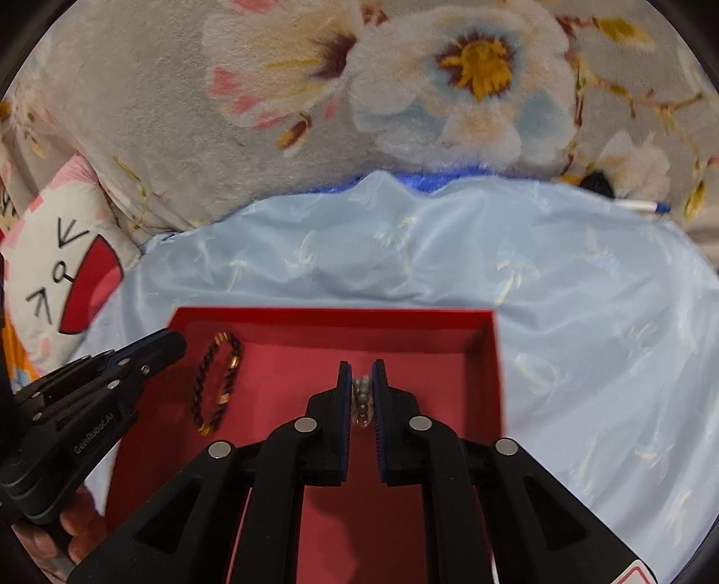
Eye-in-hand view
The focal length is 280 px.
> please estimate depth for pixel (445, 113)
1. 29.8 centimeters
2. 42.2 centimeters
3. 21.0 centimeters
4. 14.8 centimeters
3. 21.0 centimeters
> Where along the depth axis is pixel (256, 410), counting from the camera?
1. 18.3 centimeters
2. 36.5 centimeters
1. 18.3 centimeters
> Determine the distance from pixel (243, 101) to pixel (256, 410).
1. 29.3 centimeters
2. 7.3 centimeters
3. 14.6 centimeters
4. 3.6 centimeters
1. 29.3 centimeters
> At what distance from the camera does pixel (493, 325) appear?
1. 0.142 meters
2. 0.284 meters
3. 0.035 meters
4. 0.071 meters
1. 0.142 meters
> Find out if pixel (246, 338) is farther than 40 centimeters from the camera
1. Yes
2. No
2. No
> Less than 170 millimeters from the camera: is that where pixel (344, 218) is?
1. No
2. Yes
1. No
